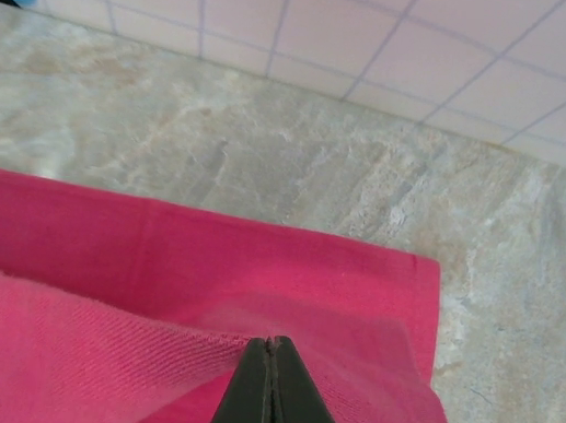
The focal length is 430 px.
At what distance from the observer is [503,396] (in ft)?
1.123

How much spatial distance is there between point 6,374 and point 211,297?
0.463 feet

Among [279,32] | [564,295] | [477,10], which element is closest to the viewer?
[477,10]

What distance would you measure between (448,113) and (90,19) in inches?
12.44

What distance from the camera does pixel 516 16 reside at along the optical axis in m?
0.258

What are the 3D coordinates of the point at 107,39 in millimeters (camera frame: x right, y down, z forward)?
(-153, -150, 365)

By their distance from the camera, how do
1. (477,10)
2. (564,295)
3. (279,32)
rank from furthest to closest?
(564,295) → (279,32) → (477,10)

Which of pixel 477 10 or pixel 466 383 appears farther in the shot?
pixel 466 383

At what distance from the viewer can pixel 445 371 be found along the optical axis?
13.37 inches

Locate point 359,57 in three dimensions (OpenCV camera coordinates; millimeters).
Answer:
(58, -117, 327)

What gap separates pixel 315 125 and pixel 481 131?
0.145m

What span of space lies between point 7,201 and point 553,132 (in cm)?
43.9

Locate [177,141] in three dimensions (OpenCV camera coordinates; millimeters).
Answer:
(-87, -58, 352)

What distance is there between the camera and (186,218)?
0.336 m

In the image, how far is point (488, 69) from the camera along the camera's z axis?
30.7 centimetres

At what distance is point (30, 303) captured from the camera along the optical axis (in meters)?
0.277

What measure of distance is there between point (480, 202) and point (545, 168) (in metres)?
0.077

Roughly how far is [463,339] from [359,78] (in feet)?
0.737

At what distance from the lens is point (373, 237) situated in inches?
14.09

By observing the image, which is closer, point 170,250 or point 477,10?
point 477,10

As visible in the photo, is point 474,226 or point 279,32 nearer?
point 279,32

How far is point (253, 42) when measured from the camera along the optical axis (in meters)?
0.338

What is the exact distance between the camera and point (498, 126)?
0.370 meters
